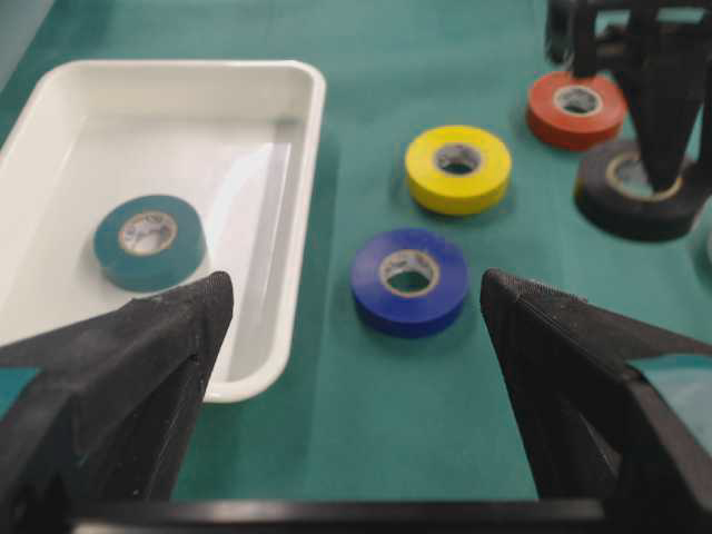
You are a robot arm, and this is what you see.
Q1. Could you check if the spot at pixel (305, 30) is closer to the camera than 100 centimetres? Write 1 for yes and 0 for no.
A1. 1

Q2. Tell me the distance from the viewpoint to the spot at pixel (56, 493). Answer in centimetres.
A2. Around 8.8 centimetres.

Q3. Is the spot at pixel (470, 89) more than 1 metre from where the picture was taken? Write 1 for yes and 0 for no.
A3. 0

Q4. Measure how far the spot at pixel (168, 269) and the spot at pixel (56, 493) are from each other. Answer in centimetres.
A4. Approximately 37.6 centimetres.

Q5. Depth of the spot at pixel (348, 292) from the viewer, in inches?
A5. It's roughly 18.1 inches from the lens.

